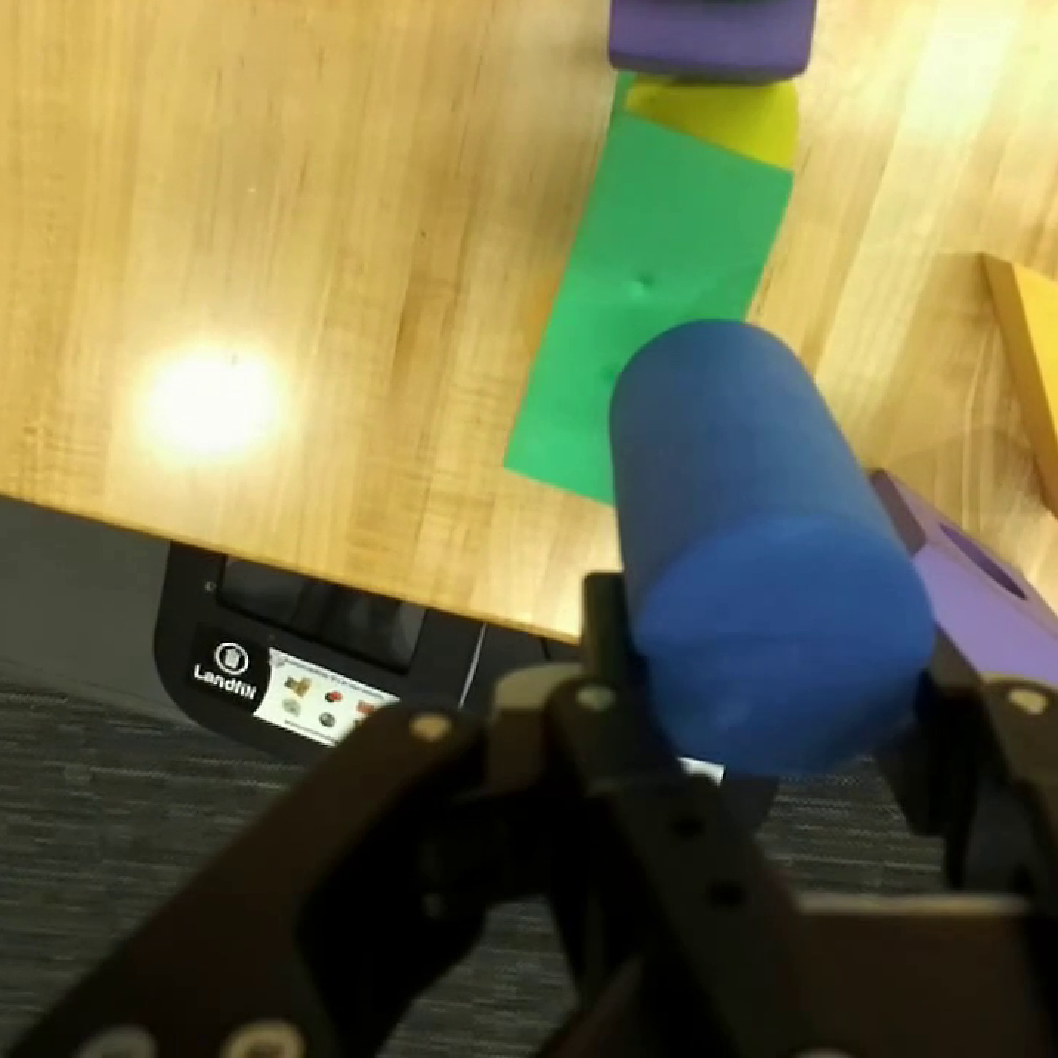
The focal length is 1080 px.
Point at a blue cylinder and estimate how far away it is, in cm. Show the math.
Pixel: (770, 579)
Edges: (625, 585), (882, 511)
Size in pixels = sqrt((882 - 625)^2 + (585 - 511)^2) = 267 px
Physical size ≈ 3.5 cm
Depth = focal length * physical size / size in pixels = 1080 * 3.5 / 267 = 14.2 cm
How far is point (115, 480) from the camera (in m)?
0.451
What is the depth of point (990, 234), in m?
0.381
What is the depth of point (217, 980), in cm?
8.3
